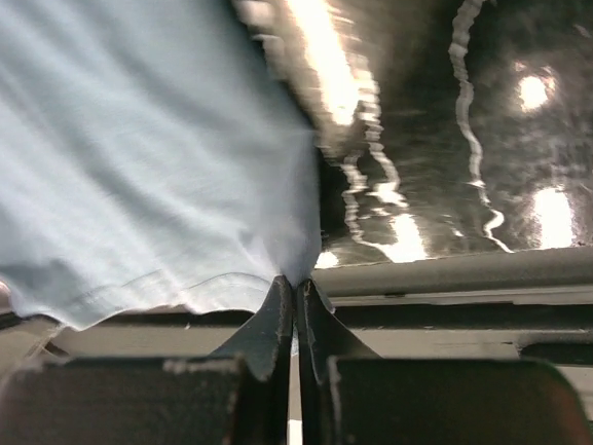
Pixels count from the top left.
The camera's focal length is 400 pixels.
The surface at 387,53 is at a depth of 11 cm.
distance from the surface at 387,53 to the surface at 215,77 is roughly 5 cm
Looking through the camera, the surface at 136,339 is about 31 cm away.
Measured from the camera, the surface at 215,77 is 12 cm away.
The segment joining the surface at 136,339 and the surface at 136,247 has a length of 14 cm.
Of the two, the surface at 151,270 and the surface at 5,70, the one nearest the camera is the surface at 5,70.
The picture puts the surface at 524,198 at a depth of 12 cm.
